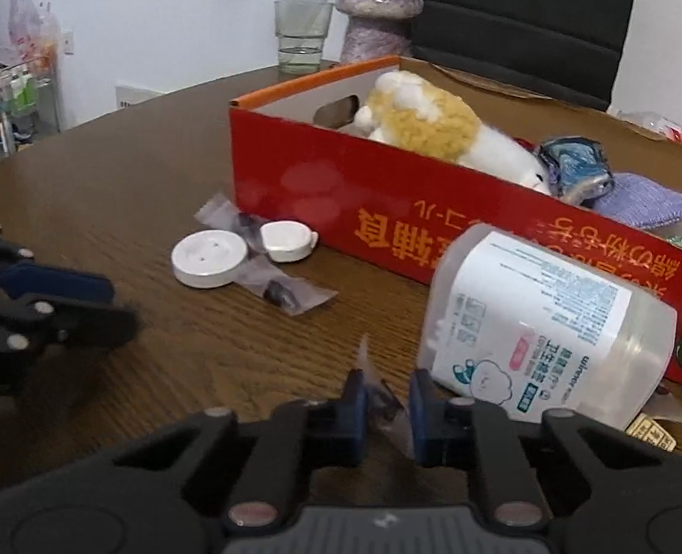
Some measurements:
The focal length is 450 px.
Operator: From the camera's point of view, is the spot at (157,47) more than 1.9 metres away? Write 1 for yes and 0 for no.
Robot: 0
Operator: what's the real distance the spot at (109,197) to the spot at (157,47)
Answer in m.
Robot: 0.934
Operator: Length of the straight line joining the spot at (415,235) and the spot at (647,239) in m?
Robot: 0.111
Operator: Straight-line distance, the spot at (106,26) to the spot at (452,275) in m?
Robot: 1.432
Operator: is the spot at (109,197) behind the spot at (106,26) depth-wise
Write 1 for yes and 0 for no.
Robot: 0
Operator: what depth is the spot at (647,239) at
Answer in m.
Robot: 0.157
